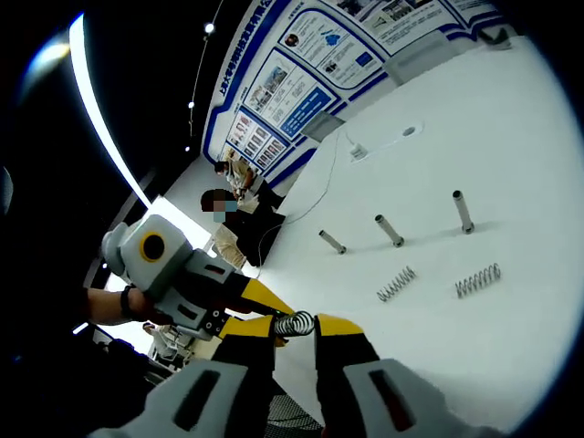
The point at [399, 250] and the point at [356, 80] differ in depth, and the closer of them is the point at [399, 250].
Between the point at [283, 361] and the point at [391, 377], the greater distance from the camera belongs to the point at [283, 361].
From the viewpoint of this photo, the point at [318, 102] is 2072 millimeters away.
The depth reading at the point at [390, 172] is 363 millimeters.
